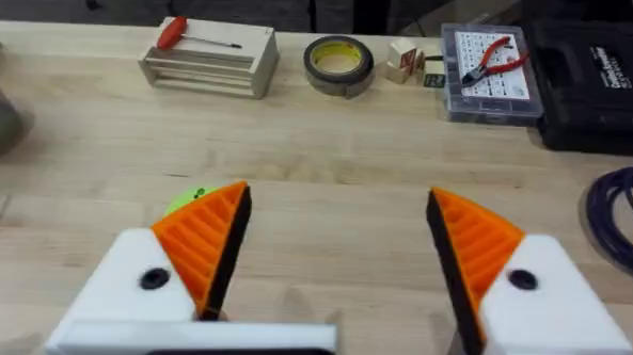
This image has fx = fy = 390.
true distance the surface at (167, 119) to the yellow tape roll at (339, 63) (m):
0.286
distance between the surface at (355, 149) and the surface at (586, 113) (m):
0.304
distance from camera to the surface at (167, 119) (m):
0.596
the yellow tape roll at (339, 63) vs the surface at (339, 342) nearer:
surface at (339, 342)
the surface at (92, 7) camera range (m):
2.259
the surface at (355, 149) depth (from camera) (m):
0.552
